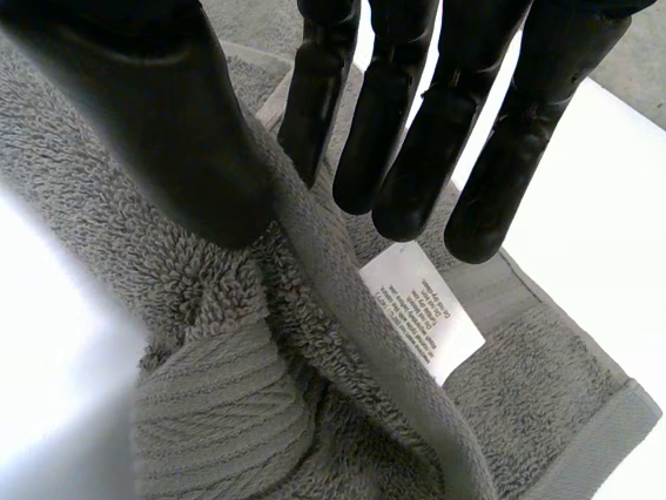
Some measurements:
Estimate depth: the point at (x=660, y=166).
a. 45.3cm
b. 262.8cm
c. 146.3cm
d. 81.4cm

a

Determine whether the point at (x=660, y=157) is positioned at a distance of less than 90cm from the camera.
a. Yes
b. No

a

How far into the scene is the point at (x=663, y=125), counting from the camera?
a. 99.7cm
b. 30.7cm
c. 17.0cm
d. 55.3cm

d

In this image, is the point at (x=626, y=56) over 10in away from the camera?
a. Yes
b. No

a

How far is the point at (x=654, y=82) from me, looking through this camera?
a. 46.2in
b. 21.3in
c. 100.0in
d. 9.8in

b

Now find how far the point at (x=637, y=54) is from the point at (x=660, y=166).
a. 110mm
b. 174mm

b

